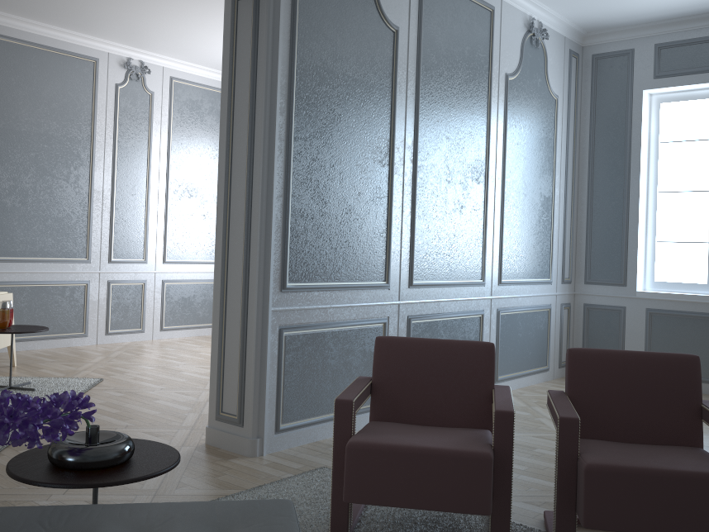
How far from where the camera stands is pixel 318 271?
11.8 feet

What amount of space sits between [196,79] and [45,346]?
2.98 m

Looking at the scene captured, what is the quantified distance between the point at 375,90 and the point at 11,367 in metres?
2.81

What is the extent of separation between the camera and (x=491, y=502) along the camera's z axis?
217 centimetres

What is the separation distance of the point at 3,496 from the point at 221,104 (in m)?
1.89

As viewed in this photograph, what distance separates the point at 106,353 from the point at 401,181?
11.2 ft

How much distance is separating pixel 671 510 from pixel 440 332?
2424 mm

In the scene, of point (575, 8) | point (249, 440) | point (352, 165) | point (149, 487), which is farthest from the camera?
point (575, 8)

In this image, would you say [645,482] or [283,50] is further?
[283,50]

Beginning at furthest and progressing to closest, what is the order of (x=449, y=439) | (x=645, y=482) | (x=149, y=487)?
(x=149, y=487) → (x=449, y=439) → (x=645, y=482)

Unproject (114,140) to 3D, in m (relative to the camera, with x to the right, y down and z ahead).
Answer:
(-2.21, -1.16, 6.74)

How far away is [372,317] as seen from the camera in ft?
12.9

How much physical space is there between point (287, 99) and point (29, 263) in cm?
380

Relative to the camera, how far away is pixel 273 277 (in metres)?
3.36

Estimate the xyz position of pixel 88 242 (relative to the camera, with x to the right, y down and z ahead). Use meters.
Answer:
(-2.38, -0.21, 6.60)

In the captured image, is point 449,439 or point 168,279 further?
point 168,279

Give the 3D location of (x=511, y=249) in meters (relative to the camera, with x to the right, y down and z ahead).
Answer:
(1.09, -0.12, 5.07)

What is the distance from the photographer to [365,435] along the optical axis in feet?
7.63

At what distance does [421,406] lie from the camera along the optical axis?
2675mm

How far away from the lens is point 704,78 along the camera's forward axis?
207 inches

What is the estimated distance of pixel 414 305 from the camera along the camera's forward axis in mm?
4214

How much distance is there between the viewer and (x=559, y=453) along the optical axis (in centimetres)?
223

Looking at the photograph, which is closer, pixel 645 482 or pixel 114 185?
pixel 645 482
